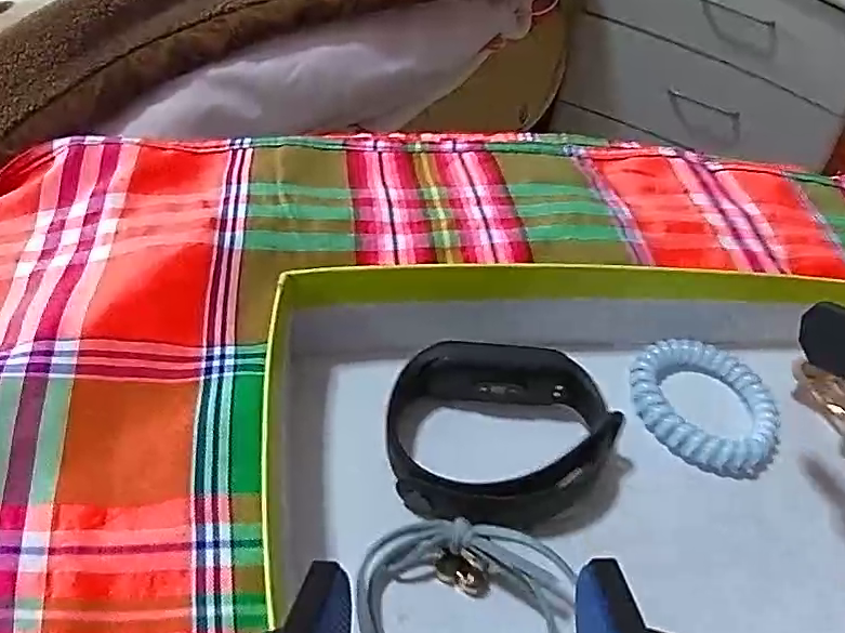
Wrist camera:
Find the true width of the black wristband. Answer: approx. 64 mm
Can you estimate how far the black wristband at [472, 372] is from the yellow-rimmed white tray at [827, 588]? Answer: approx. 128 mm
